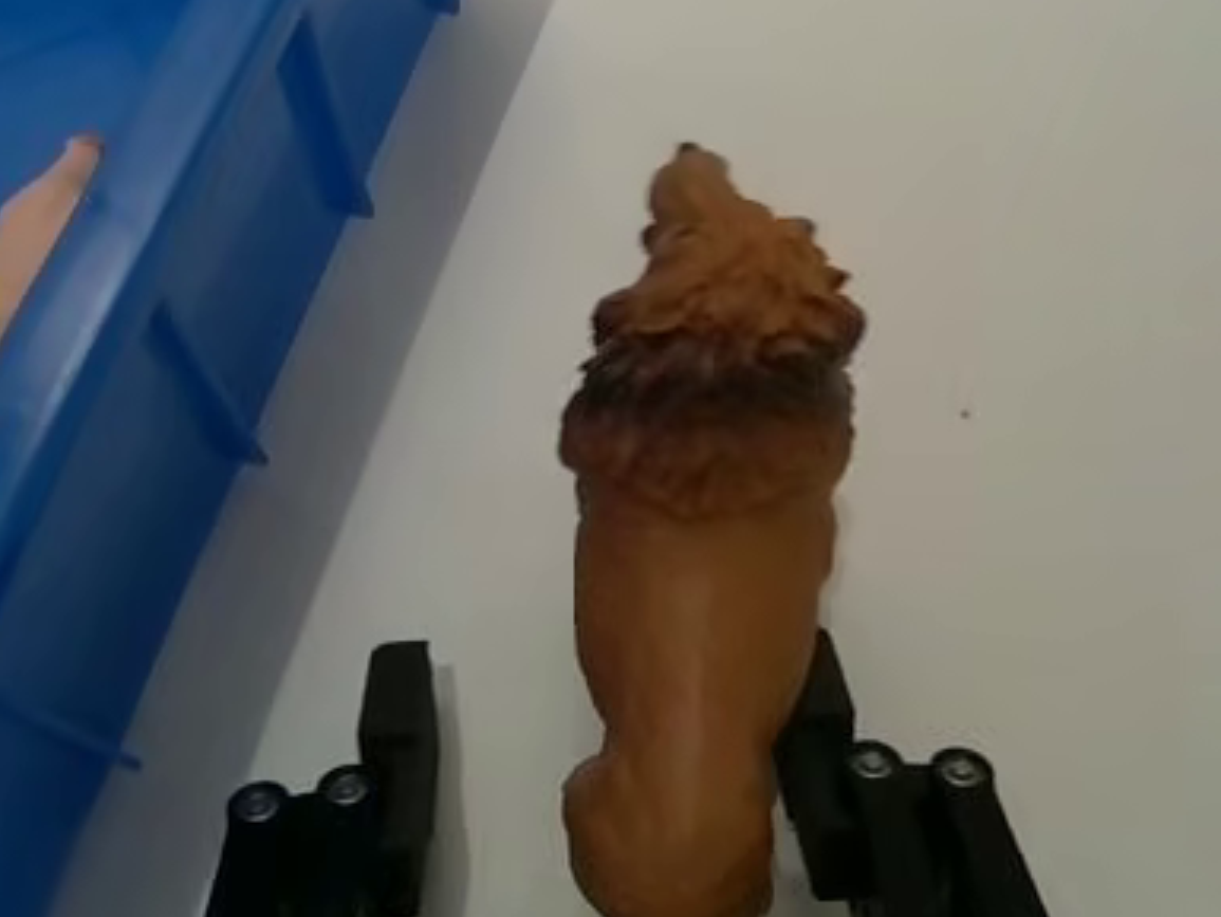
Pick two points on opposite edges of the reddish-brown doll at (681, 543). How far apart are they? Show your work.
Actual span ≈ 3.0 cm
Endpoints: (581, 527), (829, 567)
Span in pixels = √((829 − 581)² + (567 − 527)²) = 251 px
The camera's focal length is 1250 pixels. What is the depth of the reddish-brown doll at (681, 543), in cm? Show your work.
Depth = focal length × actual span ÷ span in pixels = 1250 × 3.0 ÷ 251 = 14.9 cm
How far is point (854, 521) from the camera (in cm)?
19.1
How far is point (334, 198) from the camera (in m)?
0.204
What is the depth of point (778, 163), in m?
0.220
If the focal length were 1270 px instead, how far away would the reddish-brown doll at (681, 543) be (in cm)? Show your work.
Depth = focal length × actual span ÷ span in pixels = 1270 × 3.0 ÷ 251 = 15.2 cm
